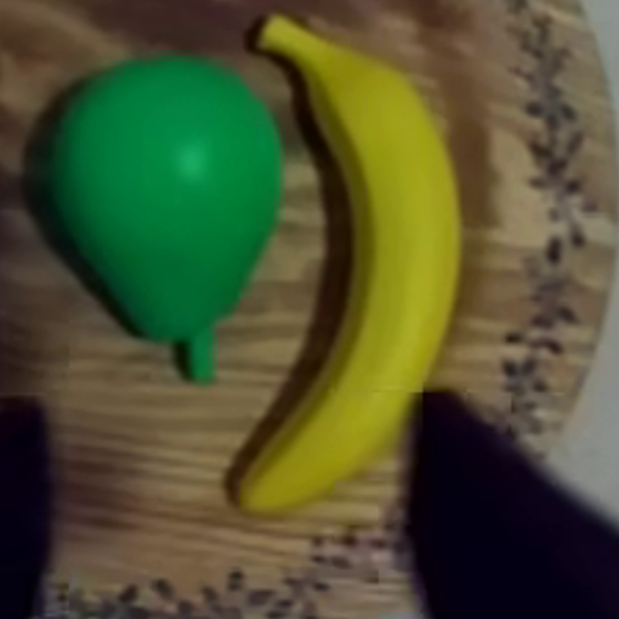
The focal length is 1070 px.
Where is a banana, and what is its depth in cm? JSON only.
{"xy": [341, 426], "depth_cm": 32.4}
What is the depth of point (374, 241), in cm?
32.7
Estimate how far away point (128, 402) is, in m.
0.34
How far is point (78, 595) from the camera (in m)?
0.33
